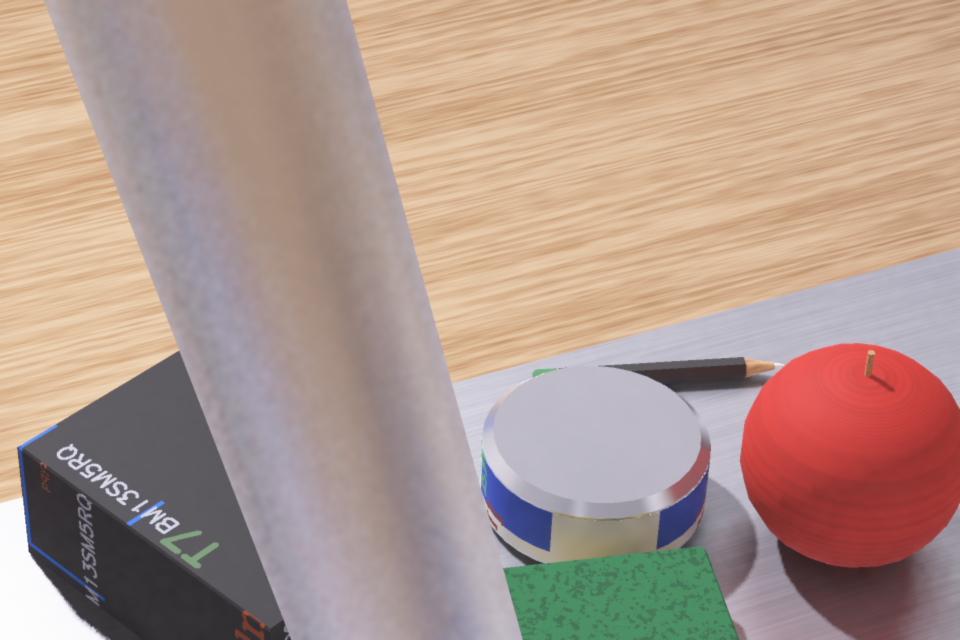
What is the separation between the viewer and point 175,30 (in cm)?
42.2

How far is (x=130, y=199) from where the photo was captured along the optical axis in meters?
0.46

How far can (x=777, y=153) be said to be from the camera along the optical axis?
245.5 centimetres

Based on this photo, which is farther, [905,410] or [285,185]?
[905,410]

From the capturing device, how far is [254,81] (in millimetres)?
434

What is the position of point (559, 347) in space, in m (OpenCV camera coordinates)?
(0.069, 0.024, 2.214)

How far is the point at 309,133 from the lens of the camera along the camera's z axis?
0.45 m

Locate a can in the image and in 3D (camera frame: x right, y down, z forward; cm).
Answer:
[593,465], at (4.1, 5.3, 93.3)

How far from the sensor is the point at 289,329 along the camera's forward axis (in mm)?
475

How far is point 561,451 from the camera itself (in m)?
0.94

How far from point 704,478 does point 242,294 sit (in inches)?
19.38

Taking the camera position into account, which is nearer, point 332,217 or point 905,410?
point 332,217

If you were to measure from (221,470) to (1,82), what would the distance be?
1.68 metres

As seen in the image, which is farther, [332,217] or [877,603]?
[877,603]

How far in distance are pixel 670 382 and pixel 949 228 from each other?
1.40m

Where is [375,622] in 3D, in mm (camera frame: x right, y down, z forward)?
(-22, 64, 542)

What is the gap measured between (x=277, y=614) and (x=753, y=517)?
0.690 feet

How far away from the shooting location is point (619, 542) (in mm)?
925
